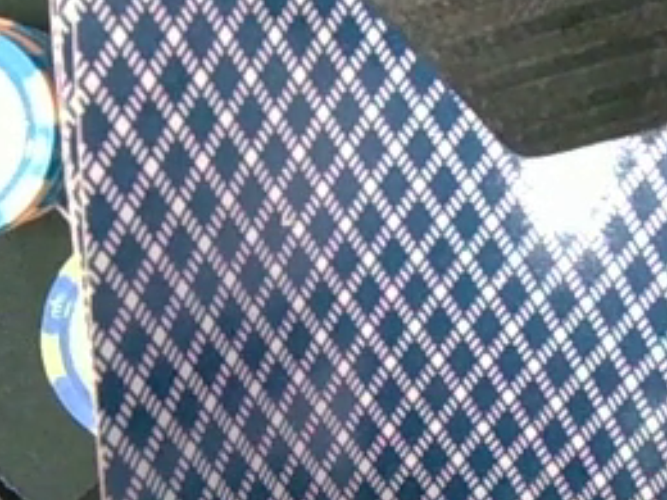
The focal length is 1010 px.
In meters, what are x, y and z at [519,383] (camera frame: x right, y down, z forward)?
(0.014, 0.010, 0.078)

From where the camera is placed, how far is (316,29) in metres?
0.072

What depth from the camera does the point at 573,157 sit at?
0.074m

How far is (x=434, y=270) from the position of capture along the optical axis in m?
0.077

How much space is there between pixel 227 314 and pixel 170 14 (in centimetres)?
2.2

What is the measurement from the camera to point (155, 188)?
0.243 feet

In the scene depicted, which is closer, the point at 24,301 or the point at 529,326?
the point at 529,326

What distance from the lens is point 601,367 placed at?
3.03 inches

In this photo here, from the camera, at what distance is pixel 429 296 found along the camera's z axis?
77 millimetres

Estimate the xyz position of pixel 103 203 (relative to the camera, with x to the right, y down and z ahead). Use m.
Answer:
(-0.016, -0.003, 0.074)

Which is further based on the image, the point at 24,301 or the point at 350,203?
the point at 24,301

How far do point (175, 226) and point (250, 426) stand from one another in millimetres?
17

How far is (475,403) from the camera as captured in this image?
0.259 ft

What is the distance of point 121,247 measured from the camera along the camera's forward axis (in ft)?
0.246

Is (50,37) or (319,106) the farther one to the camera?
(50,37)

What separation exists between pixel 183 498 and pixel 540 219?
35 millimetres

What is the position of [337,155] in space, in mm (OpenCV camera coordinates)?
(0, -7, 75)

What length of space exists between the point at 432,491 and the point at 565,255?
0.022m

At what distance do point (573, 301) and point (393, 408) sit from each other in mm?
16

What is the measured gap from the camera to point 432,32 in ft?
0.226
